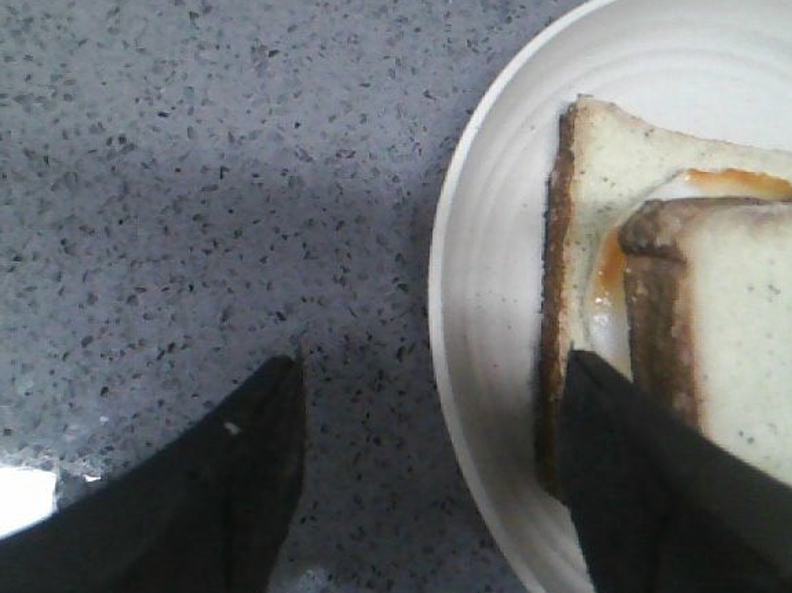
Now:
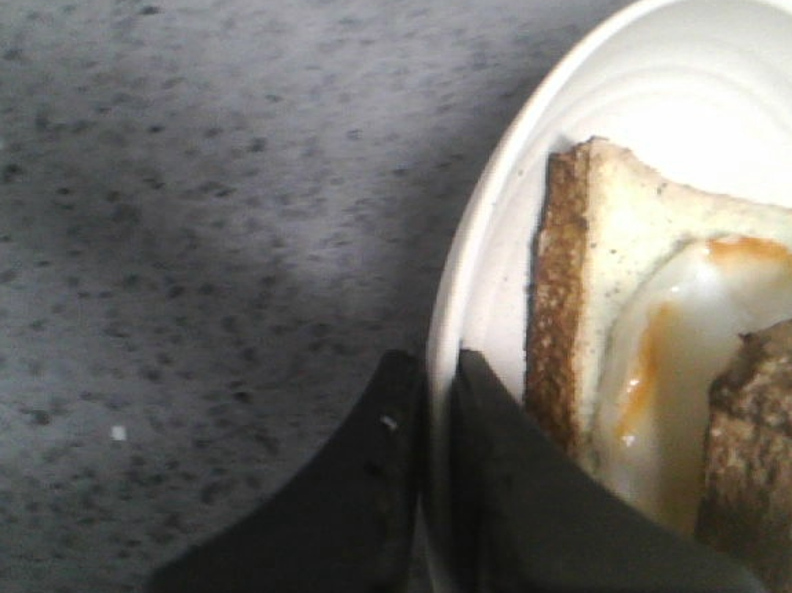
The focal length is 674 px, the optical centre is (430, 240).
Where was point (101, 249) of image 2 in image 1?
[285, 205]
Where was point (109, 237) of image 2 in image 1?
[288, 196]
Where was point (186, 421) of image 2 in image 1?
[365, 307]
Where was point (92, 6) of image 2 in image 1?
[244, 57]
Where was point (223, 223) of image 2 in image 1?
[356, 173]
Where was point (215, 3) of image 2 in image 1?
[315, 33]
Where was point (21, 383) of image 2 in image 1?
[260, 295]
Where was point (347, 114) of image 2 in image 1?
[421, 80]
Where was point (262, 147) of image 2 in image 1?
[368, 118]
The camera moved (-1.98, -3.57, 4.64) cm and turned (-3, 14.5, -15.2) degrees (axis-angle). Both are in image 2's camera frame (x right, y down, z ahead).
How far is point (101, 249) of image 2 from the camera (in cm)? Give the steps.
Match in image 1: (285, 205)
Lens distortion: small
Without the rotation = (285, 205) rotated by (3, -14.5, 15.2) degrees = (114, 100)
Parallax in y = 100 - 249 = -149 px
Pixels from centre = 100 - 240 = -140 px
Depth = (focal length * move down - pixels from centre * move ahead) / parallax = (674 * (-3.57) - (-140) * 4.64) / (-149) = (-2406.18 - (-649.6)) / (-149) = -1756.58 / (-149) = 11.8 cm
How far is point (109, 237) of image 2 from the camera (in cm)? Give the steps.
Match in image 1: (288, 196)
Lens distortion: small
Without the rotation = (288, 196) rotated by (3, -14.5, 15.2) degrees = (120, 92)
Parallax in y = 92 - 237 = -145 px
Pixels from centre = 92 - 240 = -148 px
Depth = (focal length * move down - pixels from centre * move ahead) / parallax = (674 * (-3.57) - (-148) * 4.64) / (-145) = (-2406.18 - (-686.72)) / (-145) = -1719.46 / (-145) = 11.9 cm
